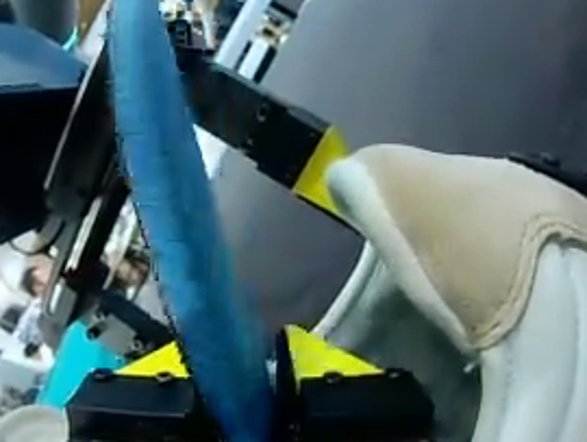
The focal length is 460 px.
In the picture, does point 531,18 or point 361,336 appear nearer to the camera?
point 361,336

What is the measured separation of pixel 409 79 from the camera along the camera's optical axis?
1.153ft

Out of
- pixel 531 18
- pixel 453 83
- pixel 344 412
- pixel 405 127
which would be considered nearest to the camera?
pixel 344 412

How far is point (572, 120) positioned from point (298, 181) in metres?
0.140

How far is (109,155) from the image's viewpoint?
0.148 m

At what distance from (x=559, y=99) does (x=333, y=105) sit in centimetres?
31.4

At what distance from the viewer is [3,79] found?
0.373 feet

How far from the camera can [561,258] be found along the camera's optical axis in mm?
80

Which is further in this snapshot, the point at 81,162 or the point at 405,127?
the point at 405,127

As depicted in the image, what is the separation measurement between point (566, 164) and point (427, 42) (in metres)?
0.209

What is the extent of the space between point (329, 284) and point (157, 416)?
0.262m

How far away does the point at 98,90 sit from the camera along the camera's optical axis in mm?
139

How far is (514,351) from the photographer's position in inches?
3.07

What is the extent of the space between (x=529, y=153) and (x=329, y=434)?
18.1 centimetres

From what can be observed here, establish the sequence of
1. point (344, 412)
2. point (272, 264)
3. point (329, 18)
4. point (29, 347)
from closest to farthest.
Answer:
1. point (344, 412)
2. point (272, 264)
3. point (329, 18)
4. point (29, 347)

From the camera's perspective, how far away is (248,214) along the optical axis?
0.585 metres

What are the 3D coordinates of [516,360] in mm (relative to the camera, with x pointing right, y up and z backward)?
(42, -28, -78)

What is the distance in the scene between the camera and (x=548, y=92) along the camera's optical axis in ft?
0.668

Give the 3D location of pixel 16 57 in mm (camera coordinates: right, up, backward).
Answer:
(-97, 55, -132)

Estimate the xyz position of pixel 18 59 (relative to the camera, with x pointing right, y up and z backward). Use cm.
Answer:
(-9.6, 5.4, -13.2)

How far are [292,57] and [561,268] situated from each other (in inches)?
29.42

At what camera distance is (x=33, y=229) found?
0.544ft

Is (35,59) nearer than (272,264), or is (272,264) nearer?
(35,59)
